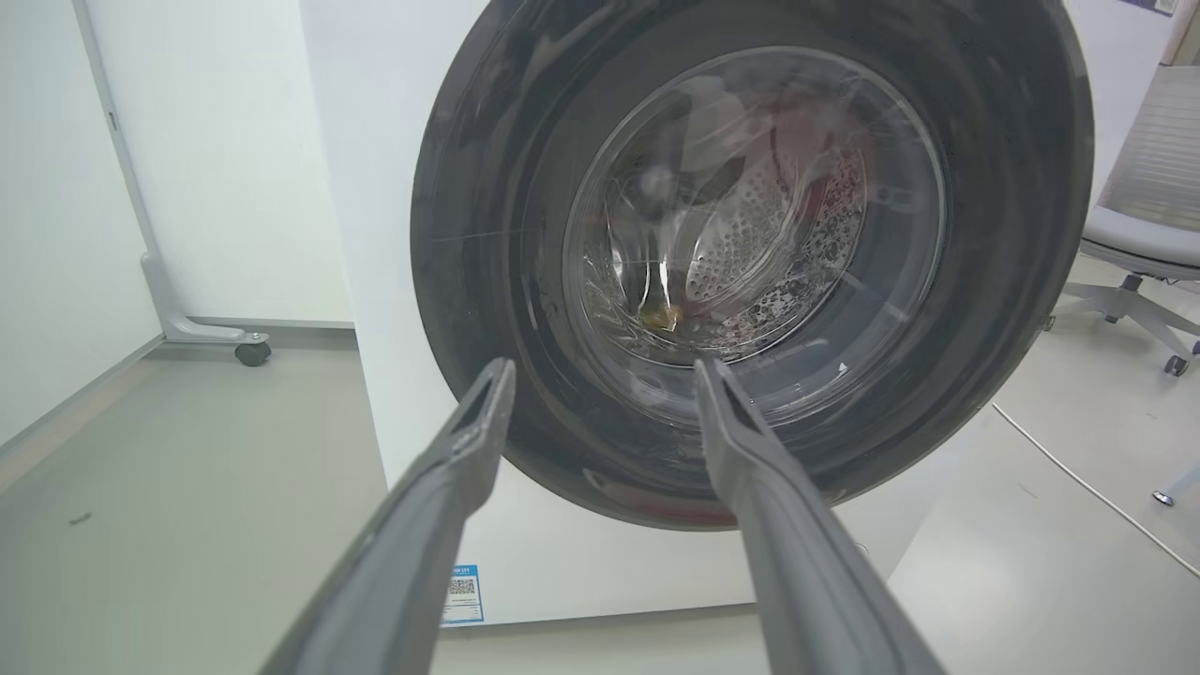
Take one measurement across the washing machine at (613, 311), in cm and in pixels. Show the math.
Actual span ≈ 56.5 cm
Opposite edges: (354, 311), (1049, 311)
Span in the image = 1049 − 354 = 695 px
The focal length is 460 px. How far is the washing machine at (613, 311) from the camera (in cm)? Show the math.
Distance from the camera = focal length × actual span / span in the image = 460 × 56.5 / 695 = 37.4 cm
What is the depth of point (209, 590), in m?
0.564
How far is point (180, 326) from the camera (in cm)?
94.4
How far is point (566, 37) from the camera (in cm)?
25.2
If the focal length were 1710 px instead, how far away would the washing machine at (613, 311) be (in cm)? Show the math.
Distance from the camera = focal length × actual span / span in the image = 1710 × 56.5 / 695 = 139.0 cm
